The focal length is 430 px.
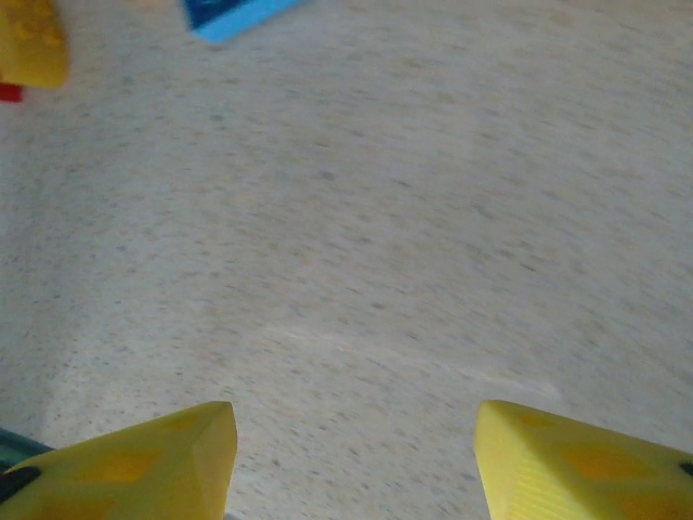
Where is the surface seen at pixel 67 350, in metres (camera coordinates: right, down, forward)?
(-0.216, 0.066, 0.324)

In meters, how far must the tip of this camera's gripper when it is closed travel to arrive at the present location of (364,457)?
0.18

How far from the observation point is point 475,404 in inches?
8.90

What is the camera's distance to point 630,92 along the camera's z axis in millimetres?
171

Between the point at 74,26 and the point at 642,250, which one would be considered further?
the point at 74,26

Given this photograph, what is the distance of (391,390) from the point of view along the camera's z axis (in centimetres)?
24.1

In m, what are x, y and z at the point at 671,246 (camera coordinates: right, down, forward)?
(0.139, -0.008, 0.180)

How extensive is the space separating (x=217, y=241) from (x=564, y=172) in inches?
7.44

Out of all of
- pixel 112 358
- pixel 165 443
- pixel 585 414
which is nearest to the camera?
pixel 165 443

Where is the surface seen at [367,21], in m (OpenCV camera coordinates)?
(0.009, -0.114, 0.197)

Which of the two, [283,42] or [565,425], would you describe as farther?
[283,42]

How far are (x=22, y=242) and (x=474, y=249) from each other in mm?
321

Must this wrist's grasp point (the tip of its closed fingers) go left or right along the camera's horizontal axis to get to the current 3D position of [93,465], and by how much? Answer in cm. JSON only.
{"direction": "left", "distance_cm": 4.2}

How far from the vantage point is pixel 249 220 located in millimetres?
244

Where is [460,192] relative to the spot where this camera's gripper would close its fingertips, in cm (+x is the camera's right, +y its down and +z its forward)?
(5.2, -6.9, 10.9)

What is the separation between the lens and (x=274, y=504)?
0.960 feet

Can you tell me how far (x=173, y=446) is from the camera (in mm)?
69

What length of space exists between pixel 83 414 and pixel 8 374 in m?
0.08

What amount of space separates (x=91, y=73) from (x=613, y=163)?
28.8 centimetres

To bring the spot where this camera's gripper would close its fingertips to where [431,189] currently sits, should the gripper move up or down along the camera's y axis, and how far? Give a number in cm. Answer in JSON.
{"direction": "up", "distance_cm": 7.1}

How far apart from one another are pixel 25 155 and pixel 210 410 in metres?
0.30

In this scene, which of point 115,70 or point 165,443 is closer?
point 165,443

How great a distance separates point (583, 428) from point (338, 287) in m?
0.17

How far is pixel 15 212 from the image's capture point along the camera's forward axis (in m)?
0.30

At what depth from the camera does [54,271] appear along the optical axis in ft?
1.01

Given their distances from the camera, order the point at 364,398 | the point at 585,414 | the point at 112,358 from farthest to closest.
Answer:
1. the point at 112,358
2. the point at 364,398
3. the point at 585,414

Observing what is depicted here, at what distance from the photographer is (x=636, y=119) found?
0.17 m
